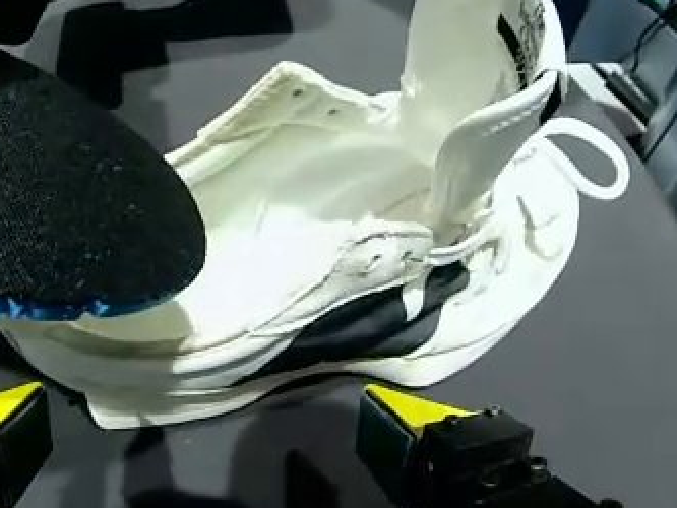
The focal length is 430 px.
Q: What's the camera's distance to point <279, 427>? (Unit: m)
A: From where the picture was taken, point <279, 427> is about 0.190m away.
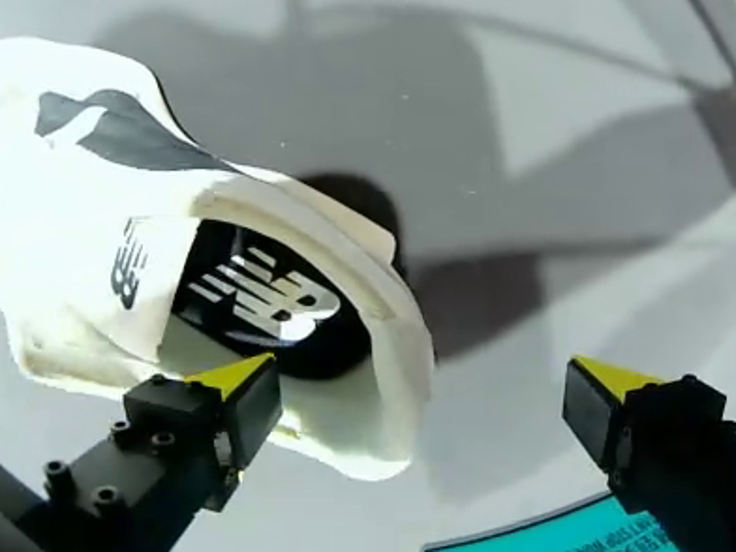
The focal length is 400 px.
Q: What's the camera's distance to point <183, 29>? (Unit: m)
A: From where the picture was taken, point <183, 29> is about 0.161m away.
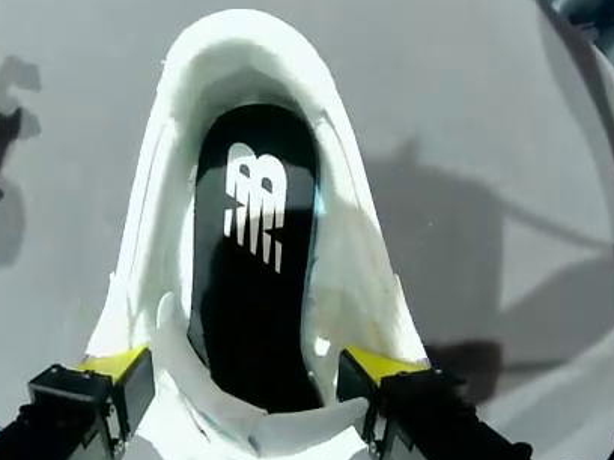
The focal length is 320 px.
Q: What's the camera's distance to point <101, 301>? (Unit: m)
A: From where the picture was taken, point <101, 301> is about 0.179m away.
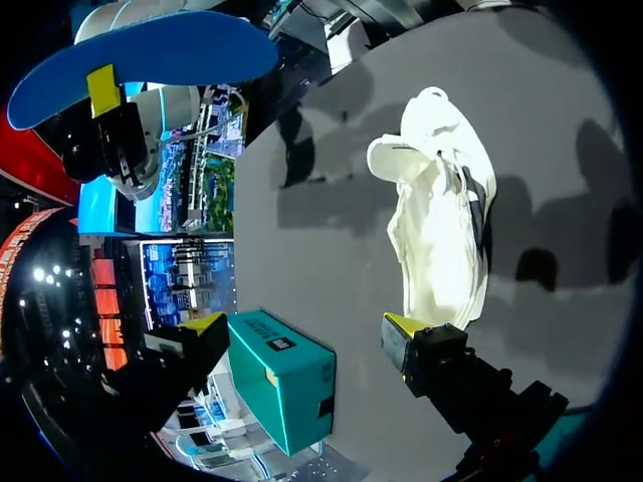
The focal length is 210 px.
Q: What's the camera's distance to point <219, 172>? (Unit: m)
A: From where the picture was taken, point <219, 172> is about 2.197m away.
